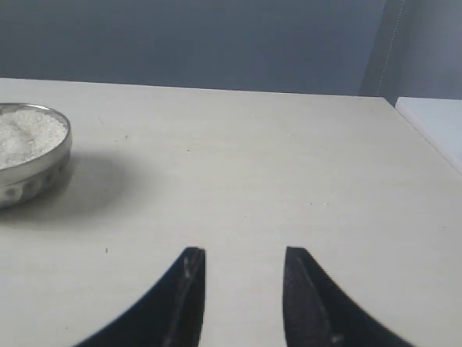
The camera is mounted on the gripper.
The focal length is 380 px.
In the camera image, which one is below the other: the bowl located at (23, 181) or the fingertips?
The fingertips
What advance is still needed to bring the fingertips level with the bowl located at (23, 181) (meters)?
0.220 m
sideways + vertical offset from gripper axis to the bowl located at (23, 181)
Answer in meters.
Left 0.196 m, down 0.057 m
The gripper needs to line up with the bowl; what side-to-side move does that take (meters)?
Left 0.196 m
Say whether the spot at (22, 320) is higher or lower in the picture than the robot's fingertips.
Lower
